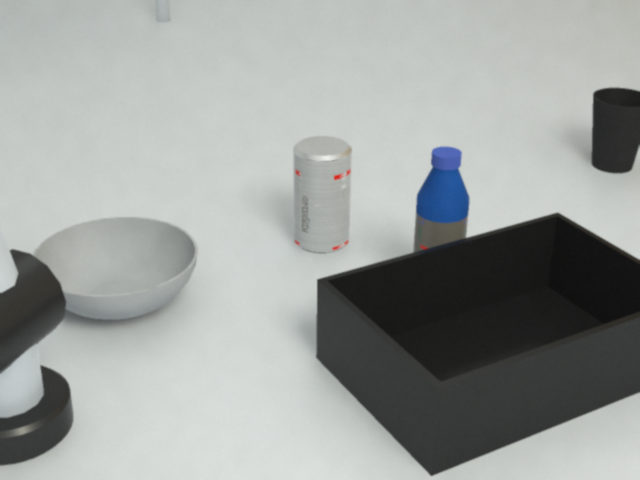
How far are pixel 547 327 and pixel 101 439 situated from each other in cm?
45.4

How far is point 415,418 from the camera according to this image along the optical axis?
811mm

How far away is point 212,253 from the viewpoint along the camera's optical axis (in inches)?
44.77

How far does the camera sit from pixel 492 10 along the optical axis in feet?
6.833

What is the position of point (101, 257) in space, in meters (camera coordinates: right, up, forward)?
(-0.240, -0.019, 1.088)

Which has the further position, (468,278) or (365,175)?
(365,175)

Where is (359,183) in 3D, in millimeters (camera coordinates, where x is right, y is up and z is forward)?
(52, 75, 1311)

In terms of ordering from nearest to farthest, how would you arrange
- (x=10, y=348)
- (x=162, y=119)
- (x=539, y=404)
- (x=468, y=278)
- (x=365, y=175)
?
(x=10, y=348) < (x=539, y=404) < (x=468, y=278) < (x=365, y=175) < (x=162, y=119)

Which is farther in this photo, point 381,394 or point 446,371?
point 446,371

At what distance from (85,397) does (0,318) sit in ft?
0.535

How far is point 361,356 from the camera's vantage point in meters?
0.871

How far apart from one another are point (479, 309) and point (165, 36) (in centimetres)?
107.7

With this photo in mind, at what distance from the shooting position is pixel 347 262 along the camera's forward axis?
1122mm

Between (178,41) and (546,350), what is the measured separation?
1.230m

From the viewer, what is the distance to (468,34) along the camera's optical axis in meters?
1.925

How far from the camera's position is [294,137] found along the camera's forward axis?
1.449 meters

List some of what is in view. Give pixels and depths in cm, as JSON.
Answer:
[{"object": "cup", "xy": [615, 129], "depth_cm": 131.3}, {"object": "bin", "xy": [482, 325], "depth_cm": 100.5}]

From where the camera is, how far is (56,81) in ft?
5.426
